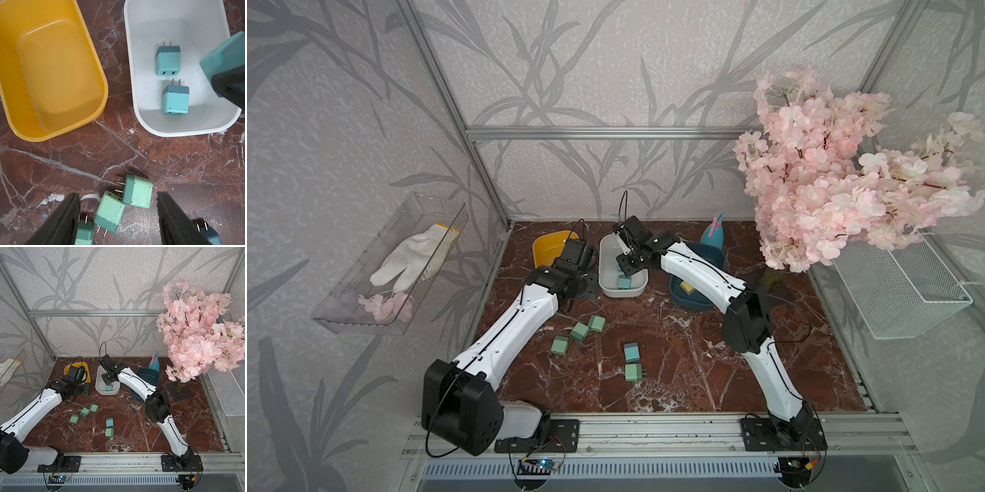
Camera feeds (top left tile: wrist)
approach-axis distance from the fingertips to the yellow bin located at (53, 69): 237 mm.
side shift to align with the yellow bin located at (53, 69): Left: 132 mm.
Wrist image vertical direction from the gripper's centerline for the yellow bin located at (53, 69): Up.
